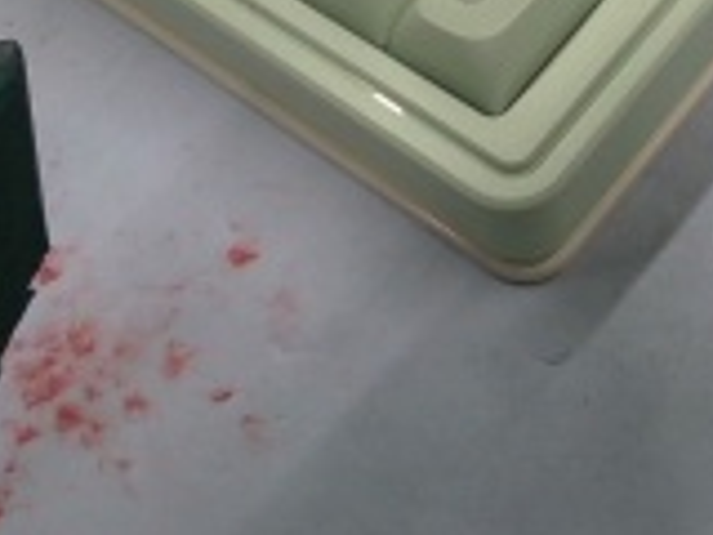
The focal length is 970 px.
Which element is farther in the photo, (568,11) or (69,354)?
(69,354)

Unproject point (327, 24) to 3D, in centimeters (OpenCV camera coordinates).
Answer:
(-0.4, -3.2, 12.6)

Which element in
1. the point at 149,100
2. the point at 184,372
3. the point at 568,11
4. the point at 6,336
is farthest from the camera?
the point at 149,100

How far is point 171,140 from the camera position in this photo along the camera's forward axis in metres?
0.155

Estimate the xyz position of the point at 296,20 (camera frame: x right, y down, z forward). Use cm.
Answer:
(-0.8, -3.3, 12.7)

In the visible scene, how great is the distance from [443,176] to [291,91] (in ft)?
0.092

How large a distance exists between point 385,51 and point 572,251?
0.036m

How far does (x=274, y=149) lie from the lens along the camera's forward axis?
150mm

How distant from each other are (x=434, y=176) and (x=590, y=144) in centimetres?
1.9

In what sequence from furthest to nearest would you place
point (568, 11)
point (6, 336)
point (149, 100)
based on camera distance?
1. point (149, 100)
2. point (568, 11)
3. point (6, 336)

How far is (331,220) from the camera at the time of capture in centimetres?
14.2

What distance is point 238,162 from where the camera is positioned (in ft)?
0.494

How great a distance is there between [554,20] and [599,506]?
0.058 m

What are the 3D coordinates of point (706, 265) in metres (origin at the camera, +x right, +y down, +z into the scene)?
(0.045, -0.001, 0.125)

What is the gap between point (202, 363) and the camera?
0.456ft

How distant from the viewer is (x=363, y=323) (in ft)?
0.441

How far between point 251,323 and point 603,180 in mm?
52

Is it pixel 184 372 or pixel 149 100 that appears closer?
pixel 184 372

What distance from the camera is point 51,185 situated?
15.9 cm

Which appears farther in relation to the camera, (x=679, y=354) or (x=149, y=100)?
(x=149, y=100)

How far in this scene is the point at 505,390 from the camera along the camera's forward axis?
0.413 feet

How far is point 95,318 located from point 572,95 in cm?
7.8

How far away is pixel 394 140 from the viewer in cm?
12.0
